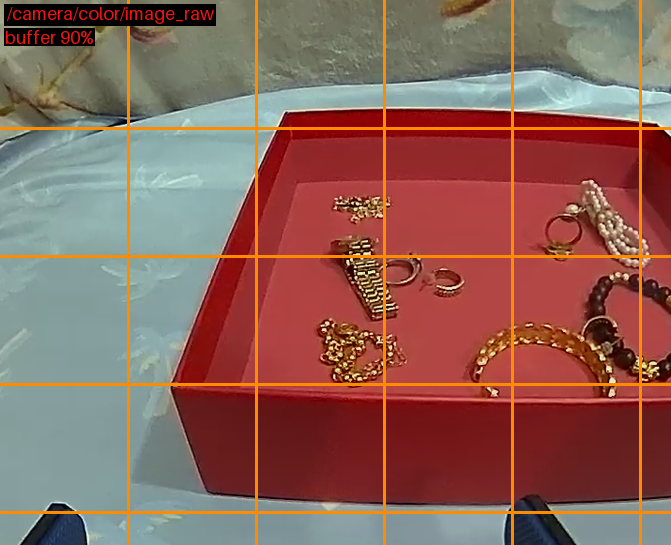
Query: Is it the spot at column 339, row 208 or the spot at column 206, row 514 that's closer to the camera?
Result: the spot at column 206, row 514
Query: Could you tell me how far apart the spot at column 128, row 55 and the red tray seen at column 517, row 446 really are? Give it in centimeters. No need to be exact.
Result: 43 centimetres
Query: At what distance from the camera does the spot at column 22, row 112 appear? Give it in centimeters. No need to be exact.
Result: 47 centimetres
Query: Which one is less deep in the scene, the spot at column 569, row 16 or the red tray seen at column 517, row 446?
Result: the red tray seen at column 517, row 446
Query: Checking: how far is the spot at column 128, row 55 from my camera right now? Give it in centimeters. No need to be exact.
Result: 44 centimetres
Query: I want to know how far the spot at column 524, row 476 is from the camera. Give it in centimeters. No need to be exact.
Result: 16 centimetres
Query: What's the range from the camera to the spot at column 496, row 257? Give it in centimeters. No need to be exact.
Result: 29 centimetres
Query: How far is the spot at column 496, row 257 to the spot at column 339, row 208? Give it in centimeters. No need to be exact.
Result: 10 centimetres
